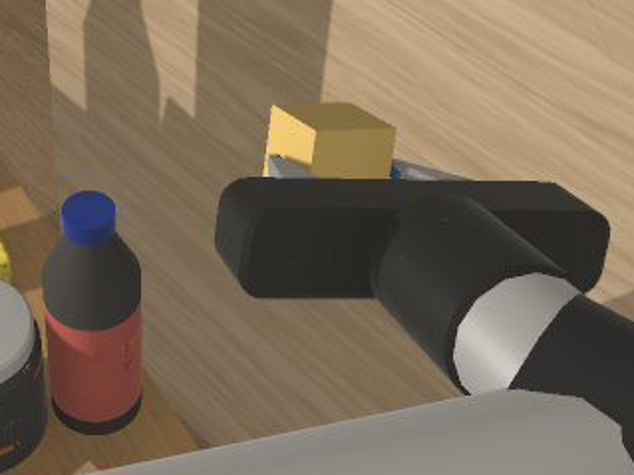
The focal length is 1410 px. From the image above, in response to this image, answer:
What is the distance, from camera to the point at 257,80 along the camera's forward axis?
1.18 meters

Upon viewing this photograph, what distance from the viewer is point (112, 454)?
34.33 inches

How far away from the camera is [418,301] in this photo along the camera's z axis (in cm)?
49.1

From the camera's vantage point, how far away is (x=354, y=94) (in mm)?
1096
